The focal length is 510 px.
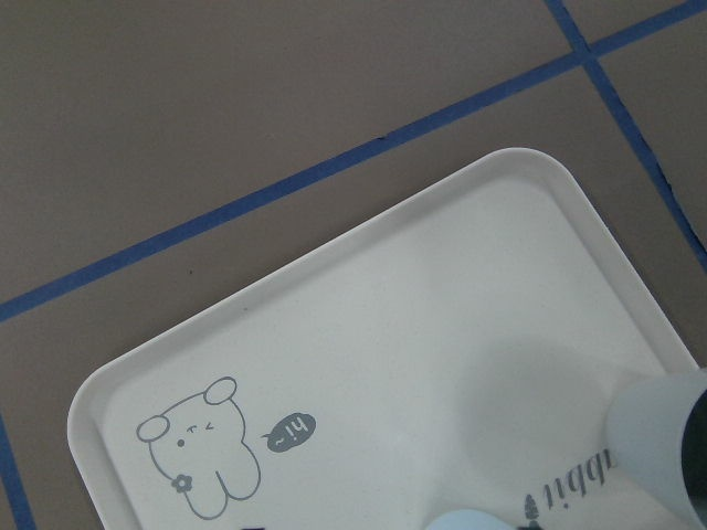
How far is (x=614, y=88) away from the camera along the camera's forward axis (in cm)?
30.6

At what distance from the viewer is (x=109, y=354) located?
28.8cm

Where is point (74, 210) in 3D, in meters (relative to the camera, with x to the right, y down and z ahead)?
(-0.165, -0.034, 0.303)

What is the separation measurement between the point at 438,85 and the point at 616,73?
10.8cm

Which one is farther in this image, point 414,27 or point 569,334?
point 414,27

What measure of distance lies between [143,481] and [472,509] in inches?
6.87

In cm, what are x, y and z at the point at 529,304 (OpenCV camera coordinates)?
(9.7, 2.0, 28.5)

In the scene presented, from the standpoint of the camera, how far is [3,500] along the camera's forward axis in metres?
0.276

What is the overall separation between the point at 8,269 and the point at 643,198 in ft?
1.213

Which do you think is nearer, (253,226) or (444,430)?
(444,430)

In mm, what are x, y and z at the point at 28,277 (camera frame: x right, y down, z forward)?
(-189, 6, 297)

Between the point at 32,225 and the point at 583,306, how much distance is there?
320mm

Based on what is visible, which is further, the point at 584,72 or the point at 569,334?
the point at 584,72

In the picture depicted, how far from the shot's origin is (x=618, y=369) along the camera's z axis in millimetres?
277

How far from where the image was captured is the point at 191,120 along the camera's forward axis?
311 mm

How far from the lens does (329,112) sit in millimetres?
309

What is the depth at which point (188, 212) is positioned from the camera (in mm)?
301

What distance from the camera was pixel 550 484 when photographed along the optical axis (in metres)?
0.268

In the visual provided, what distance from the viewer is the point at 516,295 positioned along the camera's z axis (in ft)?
0.938

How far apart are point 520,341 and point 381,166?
0.127m

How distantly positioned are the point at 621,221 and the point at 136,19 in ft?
1.048
